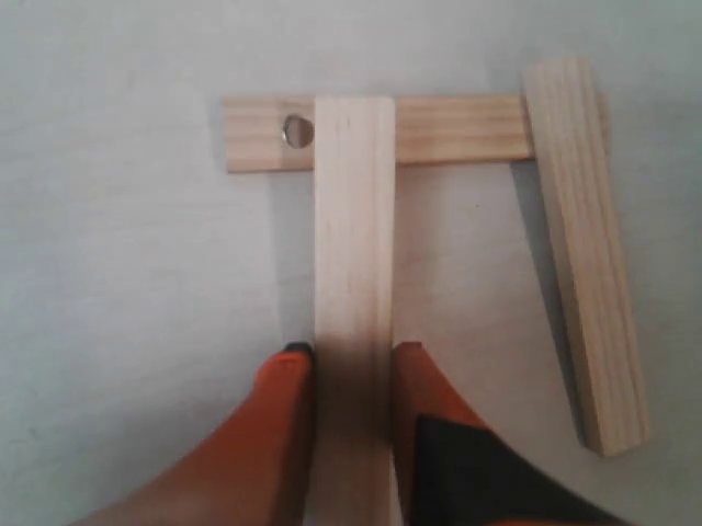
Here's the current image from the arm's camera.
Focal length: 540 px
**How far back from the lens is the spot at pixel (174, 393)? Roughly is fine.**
I'd say 0.12 metres.

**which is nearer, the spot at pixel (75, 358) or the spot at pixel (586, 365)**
The spot at pixel (75, 358).

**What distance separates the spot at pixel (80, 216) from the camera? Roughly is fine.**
It's about 0.12 metres away.

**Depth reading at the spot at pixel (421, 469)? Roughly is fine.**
Roughly 0.07 metres.

